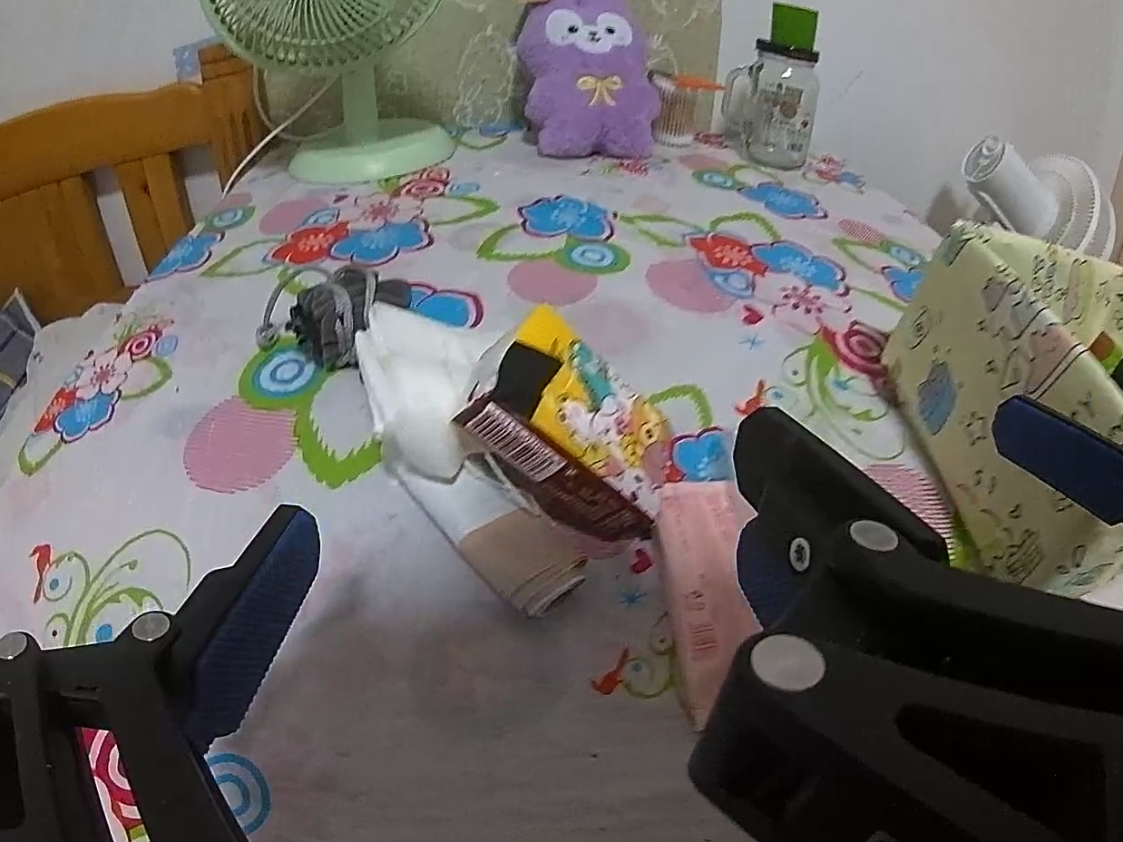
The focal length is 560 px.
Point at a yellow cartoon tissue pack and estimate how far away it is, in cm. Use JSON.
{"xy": [566, 425], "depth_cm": 17.4}
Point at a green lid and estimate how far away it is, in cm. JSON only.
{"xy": [793, 24], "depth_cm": 45.8}
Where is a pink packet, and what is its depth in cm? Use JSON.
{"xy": [698, 527], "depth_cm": 18.5}
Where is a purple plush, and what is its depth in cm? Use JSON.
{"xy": [581, 44], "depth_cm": 49.8}
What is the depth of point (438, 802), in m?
0.117
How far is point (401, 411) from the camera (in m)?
0.179
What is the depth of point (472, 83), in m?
0.609
